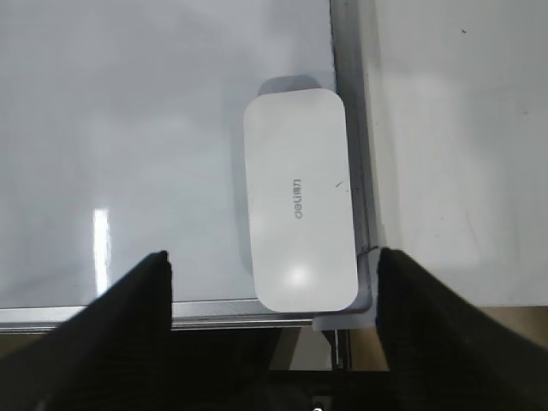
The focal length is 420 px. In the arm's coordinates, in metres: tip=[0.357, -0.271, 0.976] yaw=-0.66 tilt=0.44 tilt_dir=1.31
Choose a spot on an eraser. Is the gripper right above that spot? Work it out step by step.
Eraser: pixel (300, 213)
Where the gripper would land: (307, 227)
Gap right in the image ≈ -0.005 m
Gap up in the image ≈ 0.008 m
Image right, in the arm's axes = (cos(yaw), sin(yaw)) = (cos(-0.66), sin(-0.66)) = (0.790, -0.613)
Image up, in the arm's axes = (-sin(yaw), cos(yaw)) = (0.613, 0.790)
Move = gap right × image right + gap up × image up = -0.005 × (0.790, -0.613) + 0.008 × (0.613, 0.790) = (0.001, 0.009) m
New position = tip + move = (0.357, -0.271) + (0.001, 0.009) = (0.358, -0.262) m
Length of the move = √(0.001² + 0.009²) = 0.009 m
Lined up (within 0.02 m)? 0.009 < 0.02, so yes
